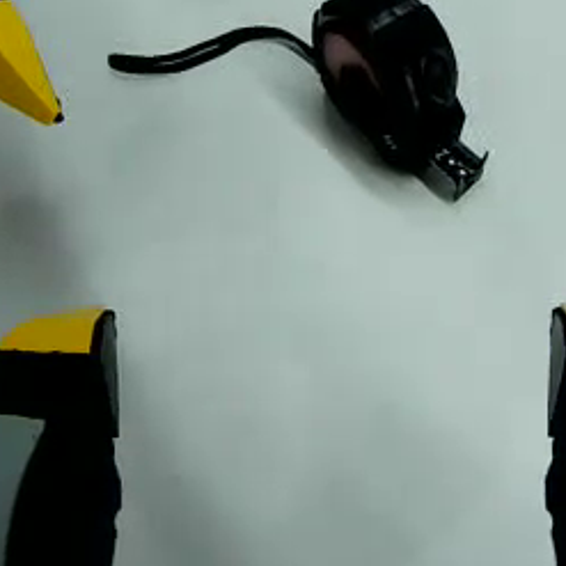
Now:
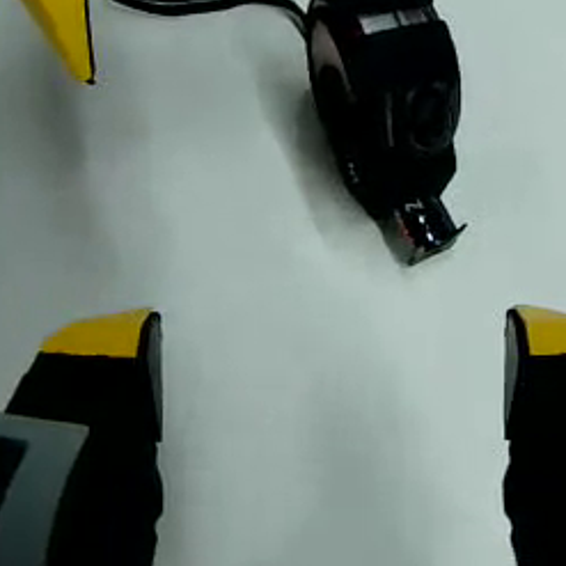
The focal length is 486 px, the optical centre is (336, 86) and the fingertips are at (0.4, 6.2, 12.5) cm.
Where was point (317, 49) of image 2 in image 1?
[331, 56]
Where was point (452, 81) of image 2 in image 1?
[446, 48]
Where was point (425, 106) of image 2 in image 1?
[435, 67]
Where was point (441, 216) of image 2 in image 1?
[465, 154]
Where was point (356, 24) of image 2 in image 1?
[365, 24]
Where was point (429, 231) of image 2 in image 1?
[461, 168]
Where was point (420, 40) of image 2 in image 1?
[414, 23]
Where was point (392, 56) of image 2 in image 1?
[398, 41]
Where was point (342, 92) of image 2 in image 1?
[367, 82]
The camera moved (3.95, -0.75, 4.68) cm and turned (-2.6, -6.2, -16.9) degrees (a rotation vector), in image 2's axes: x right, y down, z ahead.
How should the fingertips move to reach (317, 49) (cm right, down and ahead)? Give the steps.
Same point in image 1: (331, 56)
Lens distortion: small
Corrected for the turn = (331, 56) rotated by (2.6, 6.2, 16.9) degrees = (395, 41)
Shift in x = 395 - 317 = 78 px
Pixels from centre = 395 - 336 = 59 px
Depth = (focal length * move right - pixels from centre * move ahead) / shift = (486 * 3.95 - 59 * 4.68) / 78 = (1919.7 - 276.12) / 78 = 1643.58 / 78 = 21.1 cm
Right of the camera = (x - centre x) * depth / focal length = (317 - 336) * 21.1 / 486 = -0.8 cm
Down from the camera = (y - centre y) * depth / focal length = (49 - 86) * 21.1 / 486 = -1.6 cm
From the fingertips = (right, down, depth) - fingertips = (-0.8, -1.6, 21.1) - (0.4, 6.2, 12.5) = (-1.2, -7.8, 8.6) cm
Between the fingers? no
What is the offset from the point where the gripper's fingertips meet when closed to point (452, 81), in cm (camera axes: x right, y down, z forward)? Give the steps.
Same point in image 1: (446, 48)
Lens distortion: small
Corrected for the turn = (446, 48) rotated by (2.6, 6.2, 16.9) degrees = (513, 67)
Shift in x = 513 - 452 = 61 px
Pixels from centre = 513 - 336 = 177 px
Depth = (focal length * move right - pixels from centre * move ahead) / shift = (486 * 3.95 - 177 * 4.68) / 61 = (1919.7 - 828.36) / 61 = 1091.34 / 61 = 17.9 cm
Right of the camera = (x - centre x) * depth / focal length = (452 - 336) * 17.9 / 486 = 4.3 cm
Down from the camera = (y - centre y) * depth / focal length = (81 - 86) * 17.9 / 486 = -0.2 cm
From the fingertips = (right, down, depth) - fingertips = (4.3, -0.2, 17.9) - (0.4, 6.2, 12.5) = (3.9, -6.4, 5.4) cm
Between the fingers? no
